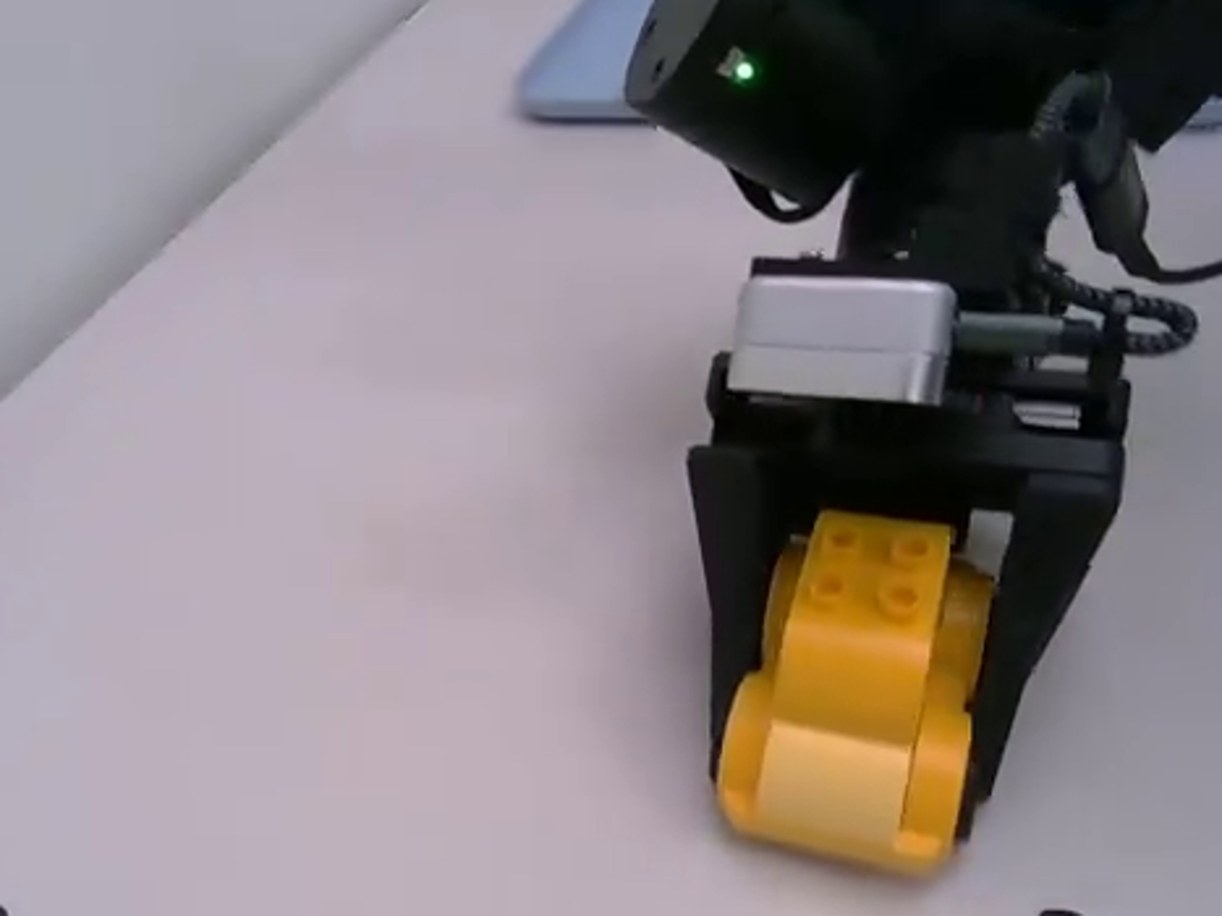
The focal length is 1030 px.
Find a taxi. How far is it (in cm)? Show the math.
Pixel: (856, 666)
Endpoints: (829, 858), (881, 516)
Size in pixels = sqrt((881 - 829)^2 + (858 - 516)^2) = 346 px
True size ≈ 8.4 cm
Depth = focal length * true size / size in pixels = 1030 * 8.4 / 346 = 25.0 cm
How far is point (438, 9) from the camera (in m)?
0.747
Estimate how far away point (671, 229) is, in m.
0.482
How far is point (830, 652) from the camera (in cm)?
23.6
